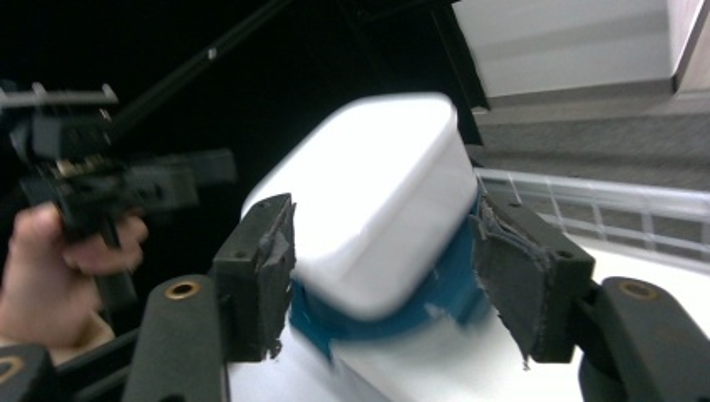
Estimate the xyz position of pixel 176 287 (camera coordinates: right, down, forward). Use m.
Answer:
(-0.036, 0.017, 0.073)

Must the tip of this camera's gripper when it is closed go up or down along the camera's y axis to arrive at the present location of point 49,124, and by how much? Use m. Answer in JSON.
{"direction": "up", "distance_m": 0.058}

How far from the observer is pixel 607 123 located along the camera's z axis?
149.9cm

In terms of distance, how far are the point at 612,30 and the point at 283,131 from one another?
4.537 feet

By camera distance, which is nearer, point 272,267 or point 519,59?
point 272,267

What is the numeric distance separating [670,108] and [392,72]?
108.2 cm

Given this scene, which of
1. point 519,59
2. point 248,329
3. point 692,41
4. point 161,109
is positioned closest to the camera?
point 248,329

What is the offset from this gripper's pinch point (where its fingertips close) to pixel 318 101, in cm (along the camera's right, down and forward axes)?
(-14.5, -38.9, 129.0)

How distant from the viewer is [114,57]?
1.048 m

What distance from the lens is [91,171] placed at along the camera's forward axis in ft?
0.839

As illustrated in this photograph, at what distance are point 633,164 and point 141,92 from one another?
1.663 metres

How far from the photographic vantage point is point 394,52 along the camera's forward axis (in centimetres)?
149.4

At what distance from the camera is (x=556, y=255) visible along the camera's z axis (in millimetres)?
64

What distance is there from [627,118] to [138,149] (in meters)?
1.792

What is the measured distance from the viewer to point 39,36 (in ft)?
3.107

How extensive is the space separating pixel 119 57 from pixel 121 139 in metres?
0.248

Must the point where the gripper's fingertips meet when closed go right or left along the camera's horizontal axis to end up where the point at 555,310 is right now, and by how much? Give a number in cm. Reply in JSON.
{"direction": "right", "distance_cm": 2.8}

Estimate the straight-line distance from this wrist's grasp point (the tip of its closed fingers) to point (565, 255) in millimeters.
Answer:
56

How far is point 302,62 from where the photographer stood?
1.333 meters

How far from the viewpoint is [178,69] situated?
1.109 metres

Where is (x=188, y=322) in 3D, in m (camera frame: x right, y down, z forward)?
(-0.029, 0.022, 0.064)

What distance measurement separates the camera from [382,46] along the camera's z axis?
59.01 inches

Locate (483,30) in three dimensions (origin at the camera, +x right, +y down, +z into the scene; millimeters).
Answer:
(639, -843, 1799)

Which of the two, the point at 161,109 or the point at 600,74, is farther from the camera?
the point at 600,74

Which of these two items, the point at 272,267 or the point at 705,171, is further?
the point at 705,171

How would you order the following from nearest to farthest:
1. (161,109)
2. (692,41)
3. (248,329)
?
1. (248,329)
2. (161,109)
3. (692,41)

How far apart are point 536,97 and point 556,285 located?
2073mm
